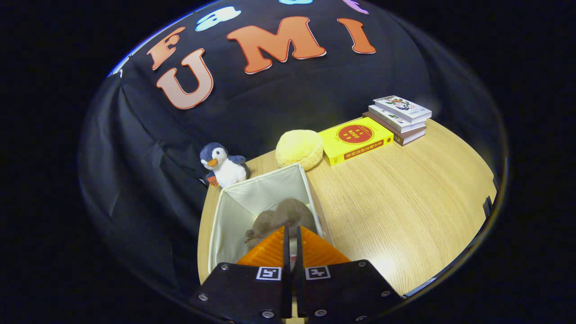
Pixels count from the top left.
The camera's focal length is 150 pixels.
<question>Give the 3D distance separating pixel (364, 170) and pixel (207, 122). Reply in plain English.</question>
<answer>Approximately 70.1 cm.</answer>
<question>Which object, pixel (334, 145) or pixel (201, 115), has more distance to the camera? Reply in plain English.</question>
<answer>Pixel (201, 115) lies farther out.</answer>
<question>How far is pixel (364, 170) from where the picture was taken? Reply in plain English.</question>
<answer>Its depth is about 40.5 cm.</answer>
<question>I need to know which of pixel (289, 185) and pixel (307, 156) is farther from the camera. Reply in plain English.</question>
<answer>I think pixel (307, 156).</answer>
